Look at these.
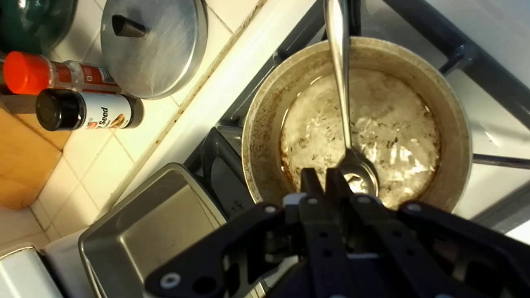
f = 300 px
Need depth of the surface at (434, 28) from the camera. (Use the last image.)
Approximately 25.9 cm
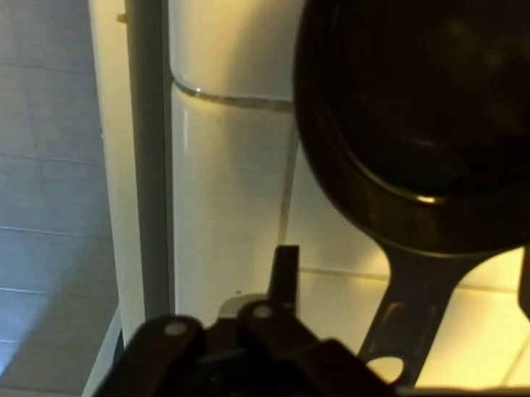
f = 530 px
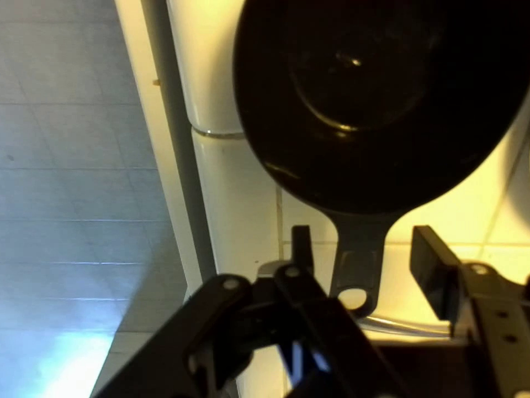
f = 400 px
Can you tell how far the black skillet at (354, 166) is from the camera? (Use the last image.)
Approximately 15.6 cm
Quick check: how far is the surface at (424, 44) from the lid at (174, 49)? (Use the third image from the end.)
Approximately 25.9 cm
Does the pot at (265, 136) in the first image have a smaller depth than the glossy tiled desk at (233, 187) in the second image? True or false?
False
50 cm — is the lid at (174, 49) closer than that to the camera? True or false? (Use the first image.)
True
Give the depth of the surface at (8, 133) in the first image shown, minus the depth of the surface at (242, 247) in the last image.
17.4 cm
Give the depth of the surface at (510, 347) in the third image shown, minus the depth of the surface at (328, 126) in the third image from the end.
-19.2 cm
